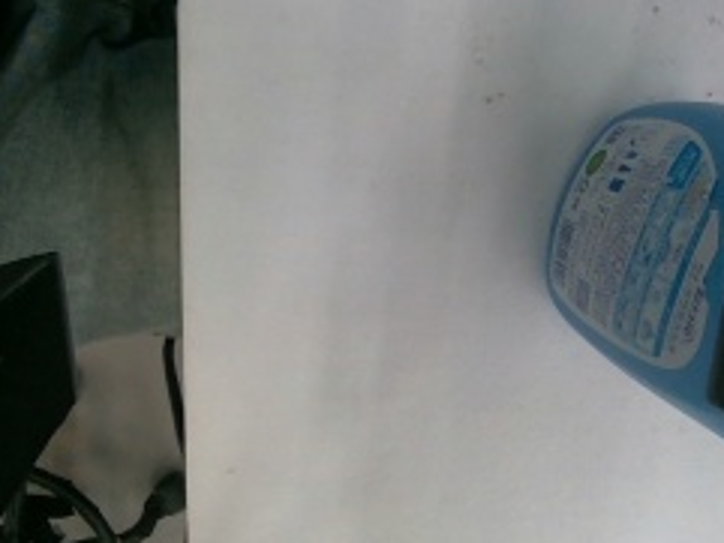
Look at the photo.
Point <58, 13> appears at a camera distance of 34 cm.
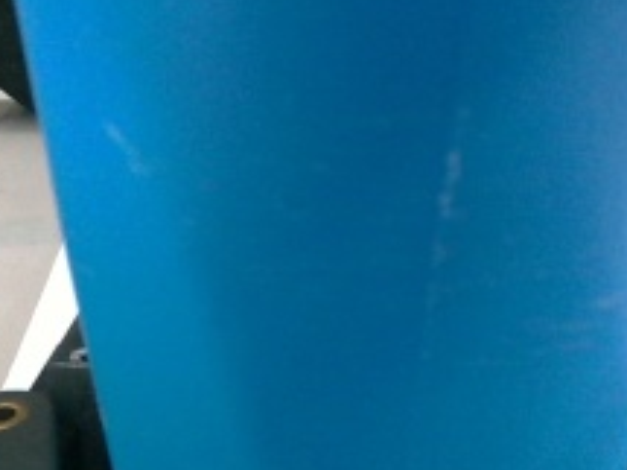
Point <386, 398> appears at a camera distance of 5 cm.
